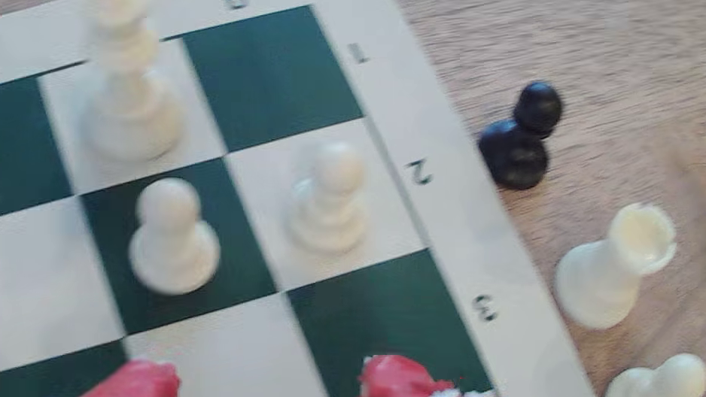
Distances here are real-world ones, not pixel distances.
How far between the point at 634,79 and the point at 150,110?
0.445 ft

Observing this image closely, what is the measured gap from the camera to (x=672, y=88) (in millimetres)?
254

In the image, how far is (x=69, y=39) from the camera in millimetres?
231

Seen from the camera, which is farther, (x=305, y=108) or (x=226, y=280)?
(x=305, y=108)

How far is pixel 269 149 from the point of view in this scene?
0.224 metres

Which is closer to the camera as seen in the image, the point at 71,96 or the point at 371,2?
the point at 71,96

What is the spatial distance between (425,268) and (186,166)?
0.061 meters

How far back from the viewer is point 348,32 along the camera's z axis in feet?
0.798

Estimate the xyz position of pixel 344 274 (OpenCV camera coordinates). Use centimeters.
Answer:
(-0.2, 1.7, 21.3)

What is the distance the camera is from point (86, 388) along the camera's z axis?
0.192m

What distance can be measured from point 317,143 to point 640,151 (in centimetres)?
8.9

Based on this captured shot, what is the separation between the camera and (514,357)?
0.210 m

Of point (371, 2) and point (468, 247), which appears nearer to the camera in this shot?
point (468, 247)

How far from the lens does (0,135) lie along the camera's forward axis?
215 mm

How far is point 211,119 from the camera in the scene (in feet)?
0.740

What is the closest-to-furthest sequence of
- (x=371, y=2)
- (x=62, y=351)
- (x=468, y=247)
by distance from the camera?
(x=62, y=351), (x=468, y=247), (x=371, y=2)

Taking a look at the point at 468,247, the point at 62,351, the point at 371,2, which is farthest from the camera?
the point at 371,2

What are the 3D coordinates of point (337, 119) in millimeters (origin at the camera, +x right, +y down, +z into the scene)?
(-4, -20, 231)

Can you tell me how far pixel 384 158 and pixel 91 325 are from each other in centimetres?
8.1

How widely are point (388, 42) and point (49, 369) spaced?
0.121 m

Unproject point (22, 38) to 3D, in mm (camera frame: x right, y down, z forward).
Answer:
(-86, -42, 229)

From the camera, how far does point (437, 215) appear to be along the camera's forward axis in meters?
0.223
